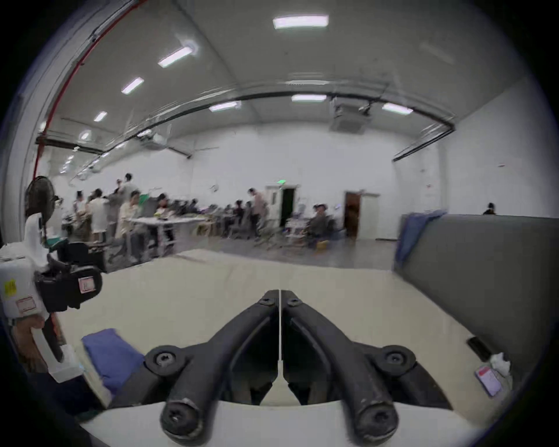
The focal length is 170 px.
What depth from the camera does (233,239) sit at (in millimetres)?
5053

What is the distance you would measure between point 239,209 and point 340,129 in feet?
12.357

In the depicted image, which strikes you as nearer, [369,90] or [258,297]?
[258,297]

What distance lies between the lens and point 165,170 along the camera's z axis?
8.396 metres

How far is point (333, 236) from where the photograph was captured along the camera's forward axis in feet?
19.802

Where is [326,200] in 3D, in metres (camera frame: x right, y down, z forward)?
(2.028, -0.982, 6.934)

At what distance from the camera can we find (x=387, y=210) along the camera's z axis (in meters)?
6.409

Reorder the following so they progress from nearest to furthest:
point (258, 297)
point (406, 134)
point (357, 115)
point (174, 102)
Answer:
point (258, 297) → point (357, 115) → point (174, 102) → point (406, 134)

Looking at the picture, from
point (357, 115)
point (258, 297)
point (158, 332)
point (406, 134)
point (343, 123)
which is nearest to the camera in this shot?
point (158, 332)

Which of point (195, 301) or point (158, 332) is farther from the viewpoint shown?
point (195, 301)

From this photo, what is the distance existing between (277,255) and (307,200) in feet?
13.374

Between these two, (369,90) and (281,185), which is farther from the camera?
(281,185)

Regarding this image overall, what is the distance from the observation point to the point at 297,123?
6.913 m

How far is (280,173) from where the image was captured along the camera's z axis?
7231 millimetres

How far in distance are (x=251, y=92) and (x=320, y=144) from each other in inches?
147.41

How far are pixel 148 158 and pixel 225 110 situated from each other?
22.990 ft

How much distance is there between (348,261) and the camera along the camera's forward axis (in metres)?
3.441

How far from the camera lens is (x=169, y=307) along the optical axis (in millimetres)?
562

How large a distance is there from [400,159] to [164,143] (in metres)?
9.739

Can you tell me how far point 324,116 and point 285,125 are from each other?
189.1cm

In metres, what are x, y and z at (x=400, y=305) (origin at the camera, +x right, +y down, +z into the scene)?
(0.636, 0.432, 0.649)

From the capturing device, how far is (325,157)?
6796mm

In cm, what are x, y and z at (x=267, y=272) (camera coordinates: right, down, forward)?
(-8.3, 34.9, 115.2)
